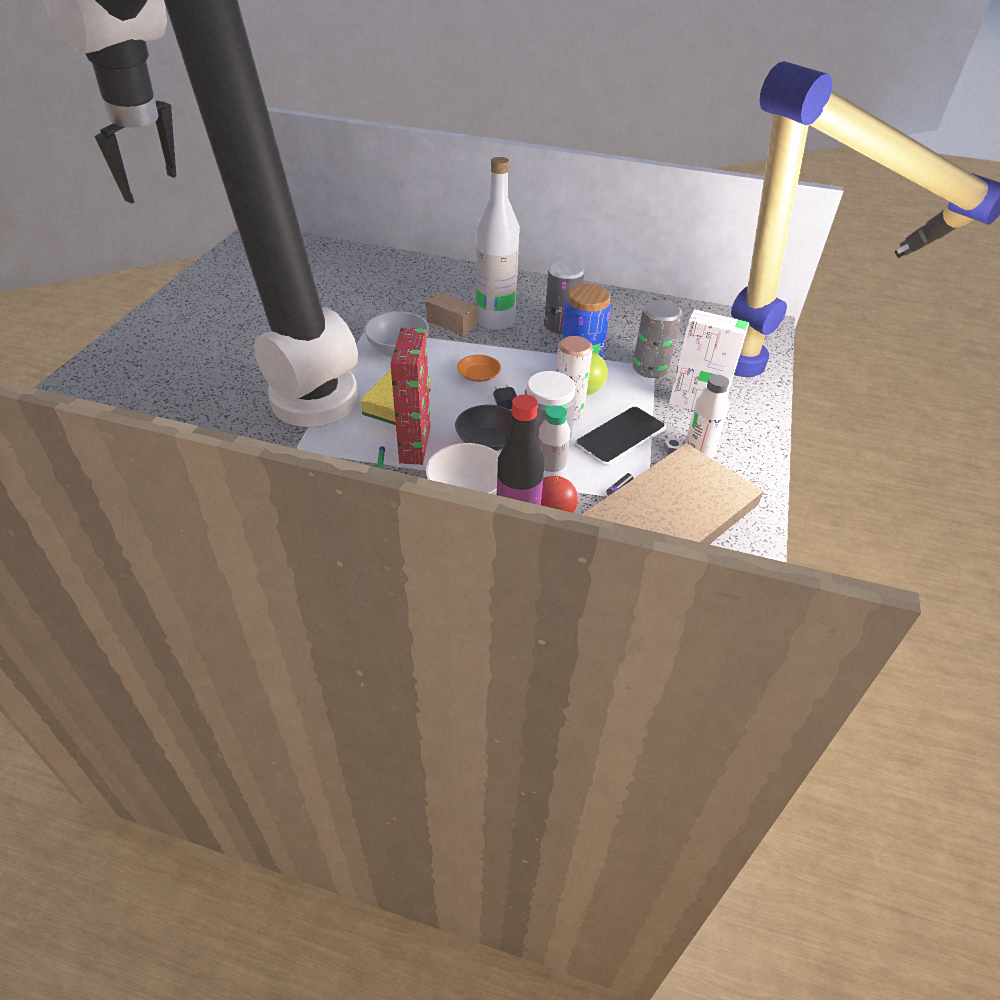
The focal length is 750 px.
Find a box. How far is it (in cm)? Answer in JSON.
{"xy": [706, 355], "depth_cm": 118.9}
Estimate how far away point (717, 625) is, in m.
0.632
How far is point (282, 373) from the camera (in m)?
1.145
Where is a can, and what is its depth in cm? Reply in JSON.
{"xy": [656, 338], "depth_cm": 126.8}
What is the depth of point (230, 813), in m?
1.371
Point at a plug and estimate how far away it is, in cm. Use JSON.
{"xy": [504, 396], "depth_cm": 124.1}
